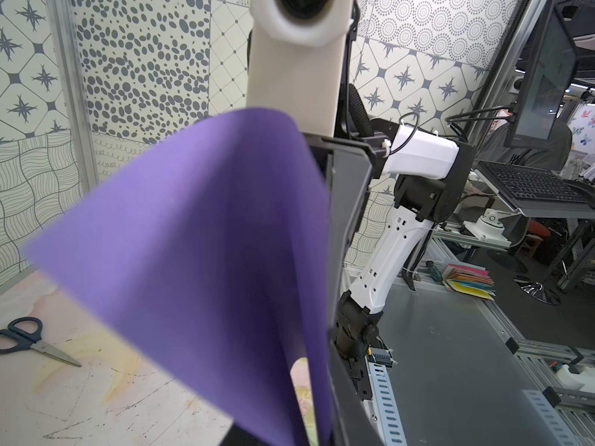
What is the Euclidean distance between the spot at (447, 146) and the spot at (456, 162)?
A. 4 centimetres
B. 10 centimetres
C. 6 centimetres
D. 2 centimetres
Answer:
A
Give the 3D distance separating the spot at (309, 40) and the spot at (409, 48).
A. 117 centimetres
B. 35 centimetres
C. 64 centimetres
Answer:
C
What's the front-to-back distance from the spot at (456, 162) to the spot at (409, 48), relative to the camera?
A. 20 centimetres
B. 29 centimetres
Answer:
A
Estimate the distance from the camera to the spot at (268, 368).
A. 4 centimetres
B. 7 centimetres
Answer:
B
